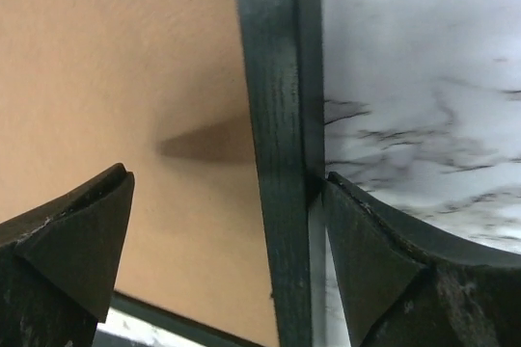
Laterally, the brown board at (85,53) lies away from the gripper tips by 6.5 centimetres to the left.
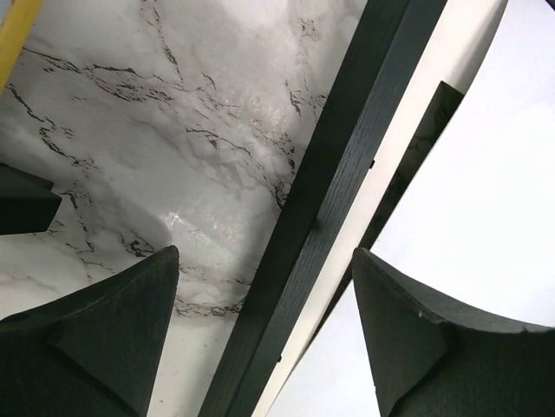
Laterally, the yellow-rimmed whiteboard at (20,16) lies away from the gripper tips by 5.5 centimetres to the left.
